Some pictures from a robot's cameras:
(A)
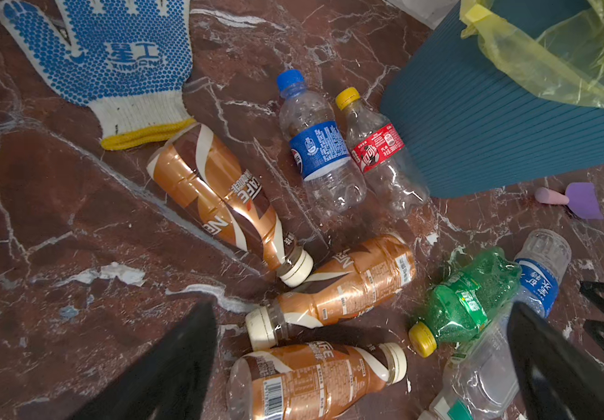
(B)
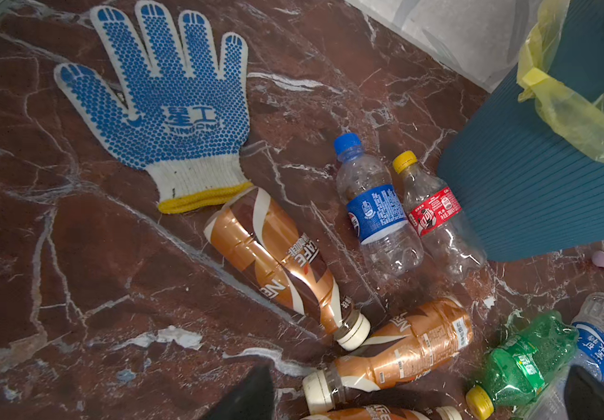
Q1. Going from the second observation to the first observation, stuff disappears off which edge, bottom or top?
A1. Top.

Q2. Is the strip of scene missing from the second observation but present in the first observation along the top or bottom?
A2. Bottom.

